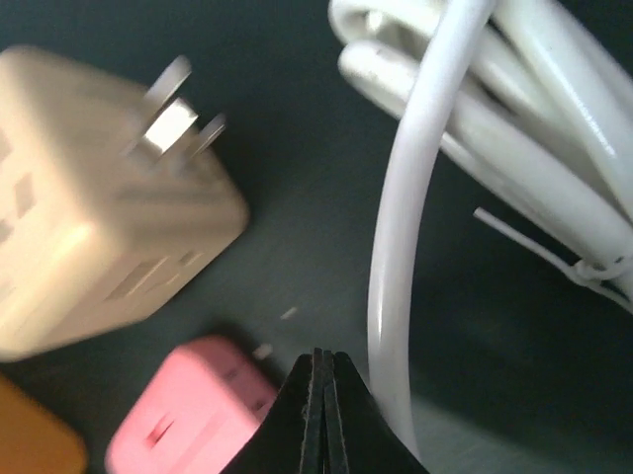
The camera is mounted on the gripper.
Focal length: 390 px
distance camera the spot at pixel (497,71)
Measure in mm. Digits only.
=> 82
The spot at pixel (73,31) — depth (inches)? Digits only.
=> 6.1
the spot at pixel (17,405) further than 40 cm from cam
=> no
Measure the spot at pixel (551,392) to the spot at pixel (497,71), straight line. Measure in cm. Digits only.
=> 7.7
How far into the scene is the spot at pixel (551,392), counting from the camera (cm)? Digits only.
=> 9.4
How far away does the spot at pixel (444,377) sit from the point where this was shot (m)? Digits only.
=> 0.104
